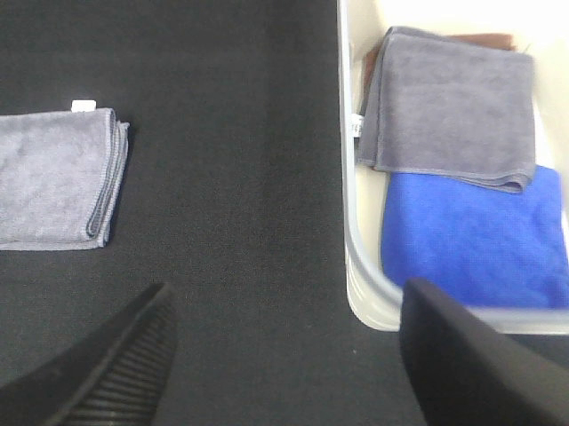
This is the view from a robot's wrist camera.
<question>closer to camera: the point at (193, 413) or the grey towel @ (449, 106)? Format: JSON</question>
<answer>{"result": "point at (193, 413)"}</answer>
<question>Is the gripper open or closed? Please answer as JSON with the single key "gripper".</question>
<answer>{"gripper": "open"}</answer>
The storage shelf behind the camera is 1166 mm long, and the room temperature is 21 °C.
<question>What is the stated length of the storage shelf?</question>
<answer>1166 mm</answer>
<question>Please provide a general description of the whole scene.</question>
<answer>A folded grey cloth lies on a dark surface at the left of the view. At the right stands a white, open-topped container holding a grey cloth, a blue cloth and a partly hidden reddish-brown item. Two dark, blurred gripper fingers appear at the bottom edge.</answer>
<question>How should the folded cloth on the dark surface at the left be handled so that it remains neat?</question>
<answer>Grasp all layers together gently.</answer>
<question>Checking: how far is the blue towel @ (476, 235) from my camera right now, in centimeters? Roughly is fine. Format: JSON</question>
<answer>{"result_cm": 42}</answer>
